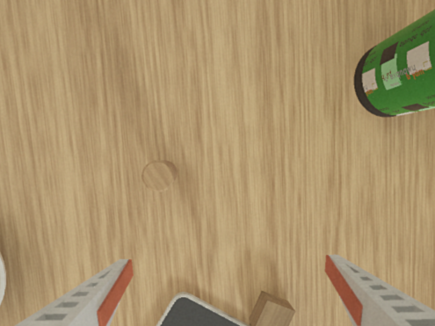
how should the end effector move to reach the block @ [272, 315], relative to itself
Right by 3.8cm, down by 11.7cm, forward by 13.2cm
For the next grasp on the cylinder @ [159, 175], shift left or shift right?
Left
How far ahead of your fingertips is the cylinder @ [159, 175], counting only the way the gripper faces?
9.5cm
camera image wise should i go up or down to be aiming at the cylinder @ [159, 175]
Up
